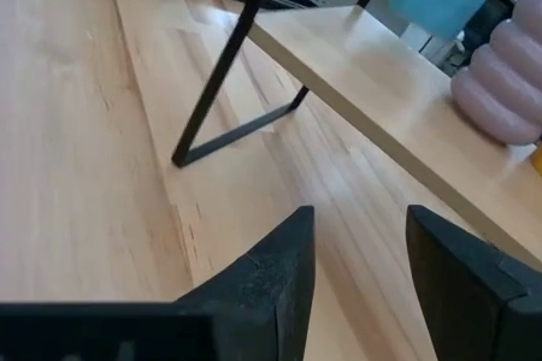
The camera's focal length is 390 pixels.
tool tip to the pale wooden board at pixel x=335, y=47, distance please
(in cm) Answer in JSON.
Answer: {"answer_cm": 21.0}
